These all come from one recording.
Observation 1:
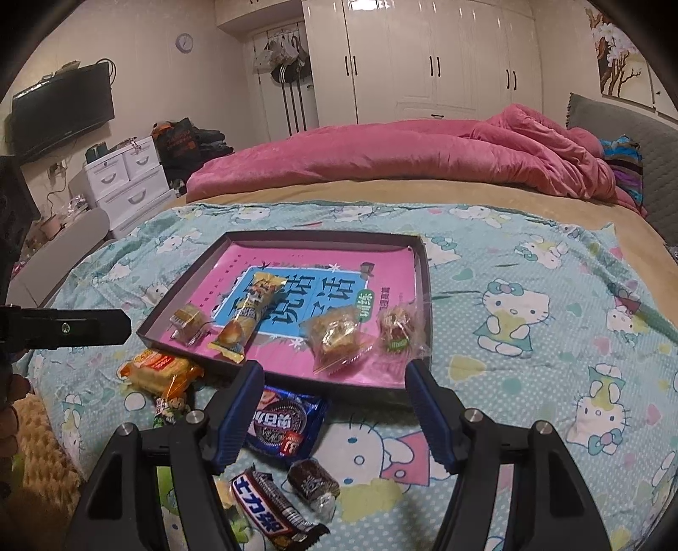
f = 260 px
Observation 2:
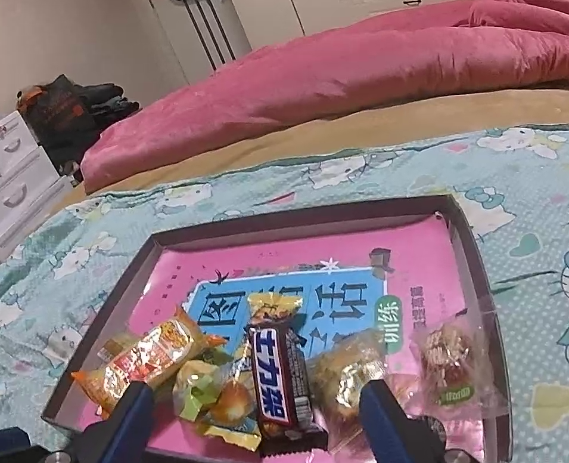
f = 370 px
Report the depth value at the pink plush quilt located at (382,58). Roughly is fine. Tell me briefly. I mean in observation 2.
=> 598mm.
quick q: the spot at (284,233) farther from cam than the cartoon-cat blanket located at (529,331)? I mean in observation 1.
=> Yes
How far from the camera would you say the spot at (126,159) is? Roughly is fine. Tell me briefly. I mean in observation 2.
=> Looks like 672mm.
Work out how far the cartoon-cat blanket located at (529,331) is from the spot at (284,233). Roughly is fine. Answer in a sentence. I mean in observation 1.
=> I get 353mm.
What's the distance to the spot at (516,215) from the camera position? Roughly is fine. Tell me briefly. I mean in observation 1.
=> Looks like 416mm.
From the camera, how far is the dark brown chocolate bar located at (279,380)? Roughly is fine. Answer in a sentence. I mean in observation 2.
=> It's about 188mm away.
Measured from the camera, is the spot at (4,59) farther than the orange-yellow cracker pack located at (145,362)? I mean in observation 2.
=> Yes
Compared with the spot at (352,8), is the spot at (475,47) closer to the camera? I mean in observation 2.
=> Yes
